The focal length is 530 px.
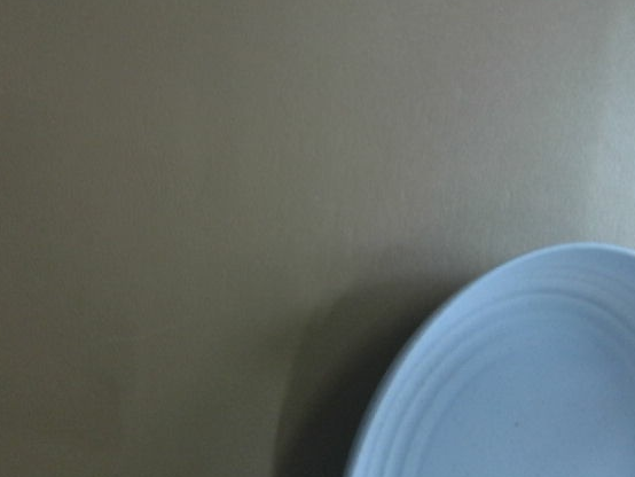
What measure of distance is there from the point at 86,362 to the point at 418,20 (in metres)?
0.213

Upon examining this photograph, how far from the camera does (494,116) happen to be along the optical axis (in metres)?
0.271

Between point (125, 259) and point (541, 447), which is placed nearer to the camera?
point (125, 259)

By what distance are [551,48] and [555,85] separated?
2.0cm

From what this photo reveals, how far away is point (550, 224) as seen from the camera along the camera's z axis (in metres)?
0.280

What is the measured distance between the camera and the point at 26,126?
19.8 cm

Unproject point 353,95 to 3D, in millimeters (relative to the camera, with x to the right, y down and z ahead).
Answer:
(17, -66, 246)

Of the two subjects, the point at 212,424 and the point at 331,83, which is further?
the point at 331,83

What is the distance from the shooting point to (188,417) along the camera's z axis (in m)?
0.215

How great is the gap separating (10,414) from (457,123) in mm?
228

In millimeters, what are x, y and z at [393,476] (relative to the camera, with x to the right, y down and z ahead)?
(31, 98, 221)

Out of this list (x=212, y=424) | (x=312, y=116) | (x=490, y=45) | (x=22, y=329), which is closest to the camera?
(x=22, y=329)

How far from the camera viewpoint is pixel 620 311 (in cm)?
25.5

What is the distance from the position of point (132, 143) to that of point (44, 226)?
4.6 cm

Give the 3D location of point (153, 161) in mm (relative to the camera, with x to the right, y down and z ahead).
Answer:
(-67, -31, 216)

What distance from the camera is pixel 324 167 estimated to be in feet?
0.788

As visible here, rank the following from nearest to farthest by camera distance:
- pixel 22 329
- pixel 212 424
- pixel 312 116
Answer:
pixel 22 329 < pixel 212 424 < pixel 312 116

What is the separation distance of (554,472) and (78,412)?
0.705 ft

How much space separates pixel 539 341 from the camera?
253 millimetres

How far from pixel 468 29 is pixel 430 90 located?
4.0 centimetres

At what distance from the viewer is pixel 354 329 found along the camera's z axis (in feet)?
0.787

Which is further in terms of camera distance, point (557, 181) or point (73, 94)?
point (557, 181)

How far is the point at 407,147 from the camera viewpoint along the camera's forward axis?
0.255 meters
